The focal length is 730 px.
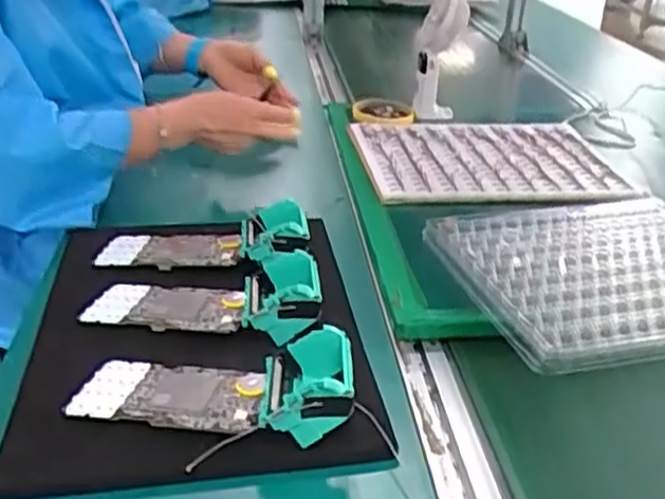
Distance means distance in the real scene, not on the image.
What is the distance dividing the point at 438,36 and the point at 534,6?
914 mm

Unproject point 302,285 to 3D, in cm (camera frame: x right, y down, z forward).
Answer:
(-2.3, 2.9, 57.3)

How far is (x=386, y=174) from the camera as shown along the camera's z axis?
0.920 m

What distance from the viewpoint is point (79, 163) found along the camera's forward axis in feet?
2.686

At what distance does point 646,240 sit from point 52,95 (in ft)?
2.141

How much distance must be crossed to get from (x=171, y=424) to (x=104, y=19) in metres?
0.684

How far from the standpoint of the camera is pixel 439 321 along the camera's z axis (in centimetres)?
60.1

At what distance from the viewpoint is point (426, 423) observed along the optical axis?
51.2cm

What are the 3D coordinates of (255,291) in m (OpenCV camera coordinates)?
(-0.067, 0.036, 0.637)

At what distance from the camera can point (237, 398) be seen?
1.704ft

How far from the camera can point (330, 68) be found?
210.6 centimetres

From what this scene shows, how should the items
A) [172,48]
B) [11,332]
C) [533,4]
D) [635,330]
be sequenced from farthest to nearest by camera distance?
[533,4] → [172,48] → [11,332] → [635,330]

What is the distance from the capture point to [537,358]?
0.554 m

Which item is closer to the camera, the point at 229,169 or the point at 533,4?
the point at 229,169

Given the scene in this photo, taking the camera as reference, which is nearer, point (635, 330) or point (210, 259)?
point (635, 330)

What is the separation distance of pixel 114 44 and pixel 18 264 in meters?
0.342

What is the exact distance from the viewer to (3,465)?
1.539ft

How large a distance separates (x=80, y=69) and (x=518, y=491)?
748 millimetres

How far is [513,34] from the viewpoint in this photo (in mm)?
1913

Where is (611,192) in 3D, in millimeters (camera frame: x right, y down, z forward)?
(339, -69, 869)

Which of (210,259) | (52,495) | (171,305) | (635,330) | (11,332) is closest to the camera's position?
(52,495)

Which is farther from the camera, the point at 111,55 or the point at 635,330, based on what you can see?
the point at 111,55

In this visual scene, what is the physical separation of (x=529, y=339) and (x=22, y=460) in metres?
0.374
